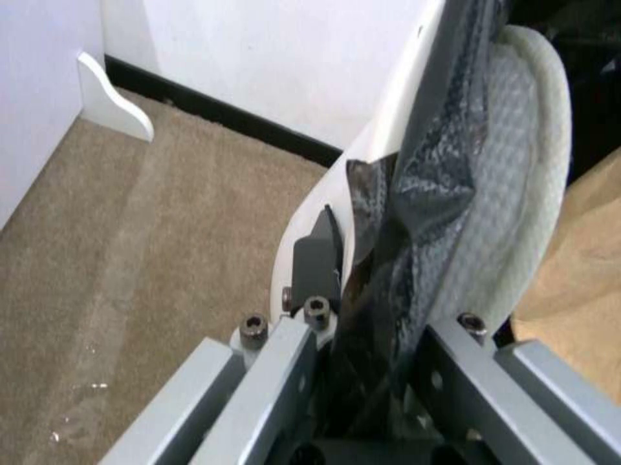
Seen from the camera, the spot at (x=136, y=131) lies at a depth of 669 millimetres.
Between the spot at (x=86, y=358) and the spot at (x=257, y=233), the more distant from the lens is the spot at (x=257, y=233).
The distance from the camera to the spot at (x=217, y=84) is 739 millimetres.
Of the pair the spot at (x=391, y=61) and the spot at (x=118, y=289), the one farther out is the spot at (x=391, y=61).
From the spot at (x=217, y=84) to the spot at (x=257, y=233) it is 289 millimetres.
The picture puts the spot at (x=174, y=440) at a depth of 62 millimetres.
